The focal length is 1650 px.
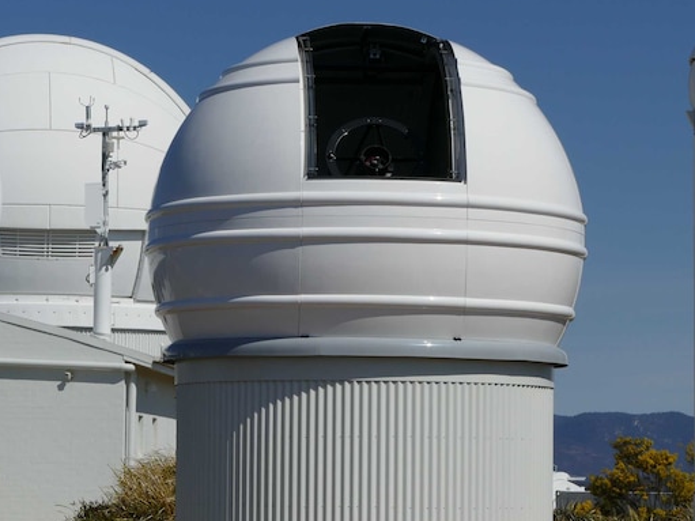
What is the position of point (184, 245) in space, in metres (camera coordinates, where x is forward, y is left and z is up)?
(10.23, 1.02, 0.09)

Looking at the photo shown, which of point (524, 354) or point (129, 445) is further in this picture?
point (129, 445)

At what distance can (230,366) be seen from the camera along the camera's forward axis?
10.1 metres

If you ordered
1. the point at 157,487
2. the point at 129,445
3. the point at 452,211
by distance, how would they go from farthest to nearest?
1. the point at 129,445
2. the point at 157,487
3. the point at 452,211

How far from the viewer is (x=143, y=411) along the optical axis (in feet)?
79.8

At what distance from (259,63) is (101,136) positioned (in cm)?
2146

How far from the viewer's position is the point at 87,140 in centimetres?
3198

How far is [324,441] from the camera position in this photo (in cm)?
985

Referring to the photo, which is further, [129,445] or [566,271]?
[129,445]

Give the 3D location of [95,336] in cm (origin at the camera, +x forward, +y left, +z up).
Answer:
(2532, 389, -118)

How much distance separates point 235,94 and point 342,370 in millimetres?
1915

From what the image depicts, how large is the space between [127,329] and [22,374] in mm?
9479

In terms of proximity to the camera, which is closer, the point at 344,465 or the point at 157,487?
the point at 344,465

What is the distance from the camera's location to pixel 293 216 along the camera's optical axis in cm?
982

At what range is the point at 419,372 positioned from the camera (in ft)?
32.5

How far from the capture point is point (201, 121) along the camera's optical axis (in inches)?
416

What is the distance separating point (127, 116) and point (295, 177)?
22935 millimetres

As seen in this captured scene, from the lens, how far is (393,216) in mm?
9759

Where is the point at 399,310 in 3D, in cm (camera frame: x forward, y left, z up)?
(981, -31, -30)

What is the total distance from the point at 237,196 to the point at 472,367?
177cm

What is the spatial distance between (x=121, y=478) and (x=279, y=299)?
1006 cm

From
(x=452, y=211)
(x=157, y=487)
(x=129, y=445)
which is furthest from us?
(x=129, y=445)

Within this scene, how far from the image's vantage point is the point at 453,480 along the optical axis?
9932 millimetres
